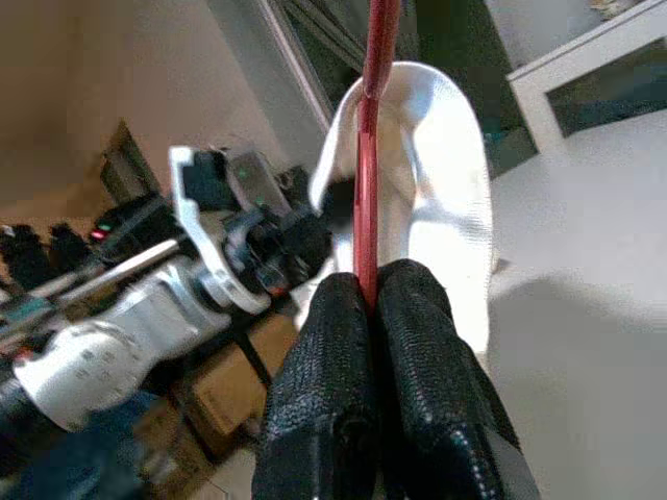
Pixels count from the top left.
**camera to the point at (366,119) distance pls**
About 8.9 cm from the camera.

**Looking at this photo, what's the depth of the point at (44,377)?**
28.1 cm or so.

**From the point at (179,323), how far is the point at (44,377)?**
9.1 cm or so.

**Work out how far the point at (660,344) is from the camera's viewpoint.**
Approximately 24.2 cm.

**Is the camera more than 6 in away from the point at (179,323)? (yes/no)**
Yes.

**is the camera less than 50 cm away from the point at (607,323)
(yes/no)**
Yes.

